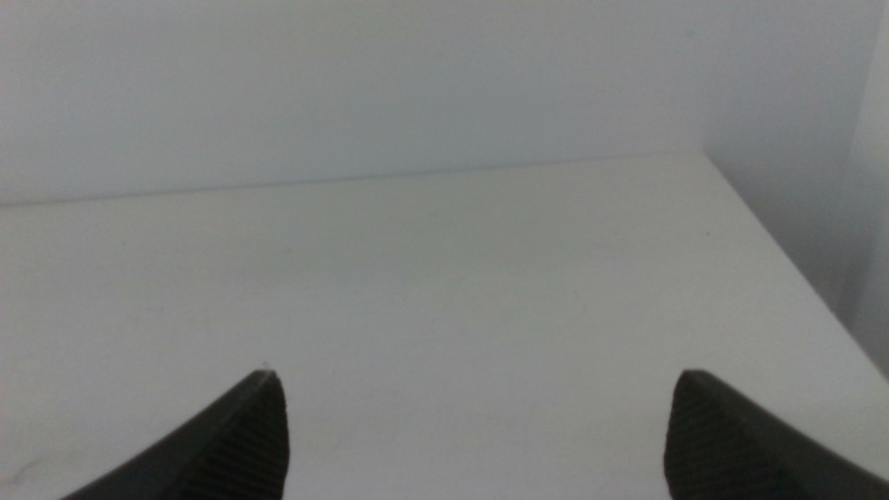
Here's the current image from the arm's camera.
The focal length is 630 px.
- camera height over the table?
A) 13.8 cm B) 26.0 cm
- B) 26.0 cm
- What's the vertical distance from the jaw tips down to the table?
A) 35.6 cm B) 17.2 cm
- B) 17.2 cm
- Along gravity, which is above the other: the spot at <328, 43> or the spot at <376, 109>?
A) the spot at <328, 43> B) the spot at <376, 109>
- A) the spot at <328, 43>
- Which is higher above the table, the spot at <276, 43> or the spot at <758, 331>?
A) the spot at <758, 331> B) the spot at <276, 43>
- B) the spot at <276, 43>
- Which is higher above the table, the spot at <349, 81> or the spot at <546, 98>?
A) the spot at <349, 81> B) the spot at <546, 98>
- A) the spot at <349, 81>
